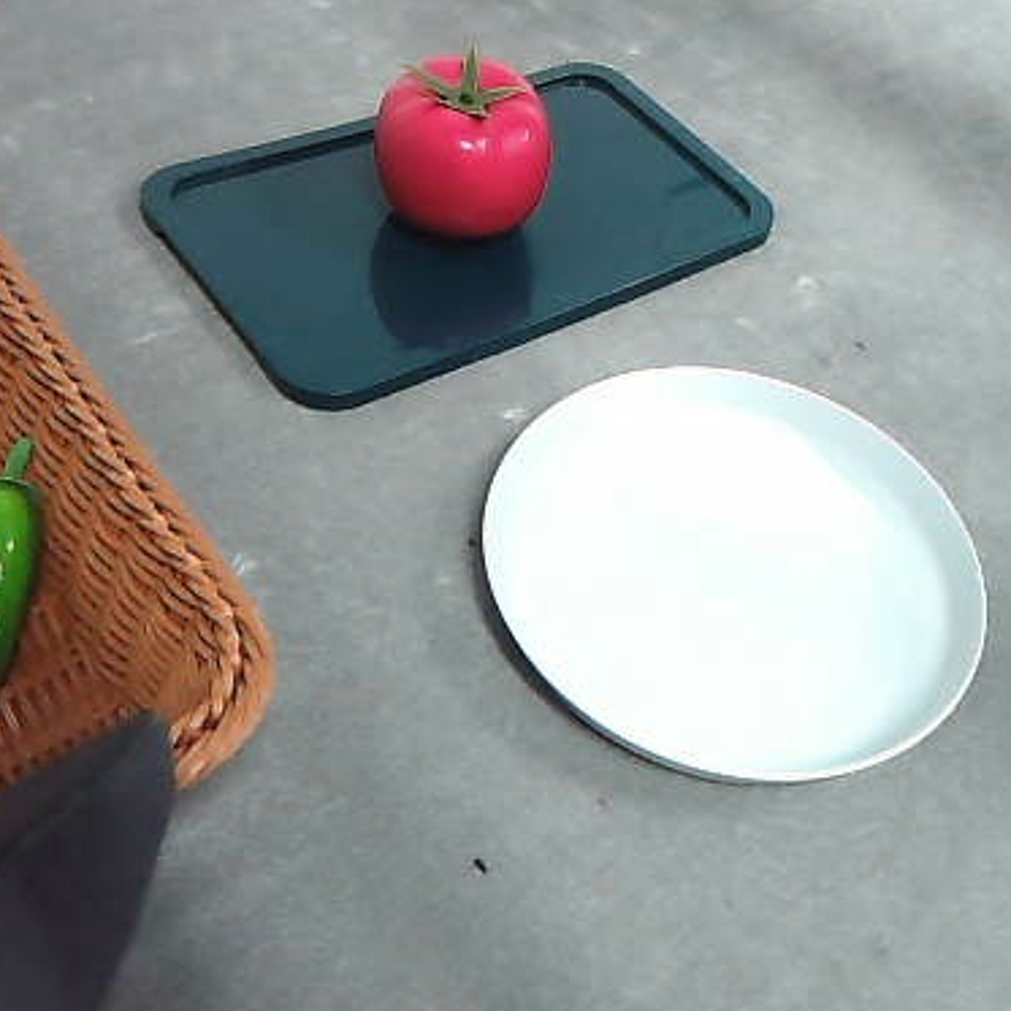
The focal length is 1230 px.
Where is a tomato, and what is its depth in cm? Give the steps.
Pixel: (459, 134)
Edges: (462, 58), (462, 237)
Span in the image = 237 - 58 = 179 px
True span: about 7.8 cm
Distance = focal length * true span / span in the image = 1230 * 7.8 / 179 = 53.6 cm
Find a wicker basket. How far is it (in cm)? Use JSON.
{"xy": [139, 622], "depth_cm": 36.7}
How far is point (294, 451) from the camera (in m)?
0.470
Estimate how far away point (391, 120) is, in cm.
53.3
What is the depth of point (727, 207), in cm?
62.0
